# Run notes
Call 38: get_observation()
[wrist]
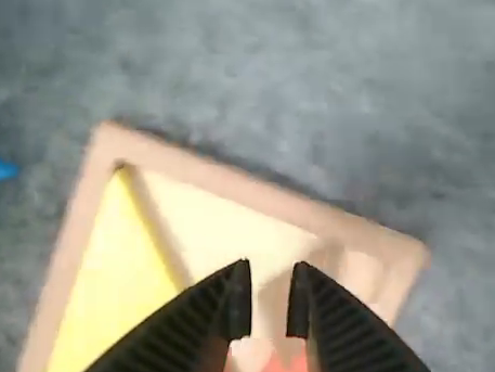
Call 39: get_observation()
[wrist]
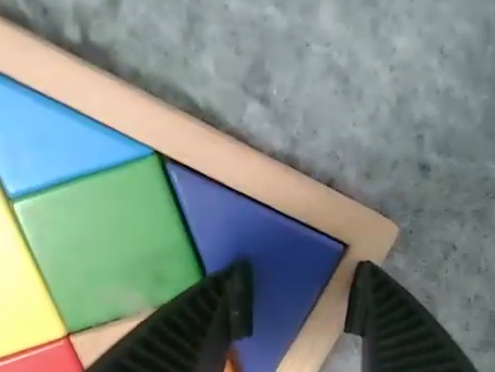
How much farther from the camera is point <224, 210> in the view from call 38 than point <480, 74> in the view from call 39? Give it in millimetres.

56 mm

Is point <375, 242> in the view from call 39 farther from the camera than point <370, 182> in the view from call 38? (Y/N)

N

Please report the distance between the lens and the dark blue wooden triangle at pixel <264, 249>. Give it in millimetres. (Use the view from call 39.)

120 mm

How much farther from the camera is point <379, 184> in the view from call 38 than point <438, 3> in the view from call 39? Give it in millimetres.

57 mm

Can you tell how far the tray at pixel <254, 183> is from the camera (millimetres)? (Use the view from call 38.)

167 mm

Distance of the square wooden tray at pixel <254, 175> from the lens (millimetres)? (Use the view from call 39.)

116 mm

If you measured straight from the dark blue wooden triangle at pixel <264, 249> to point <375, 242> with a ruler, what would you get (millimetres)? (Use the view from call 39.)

28 mm

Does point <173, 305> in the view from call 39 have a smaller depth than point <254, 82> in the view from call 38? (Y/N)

Y

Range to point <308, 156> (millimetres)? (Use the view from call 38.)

171 mm

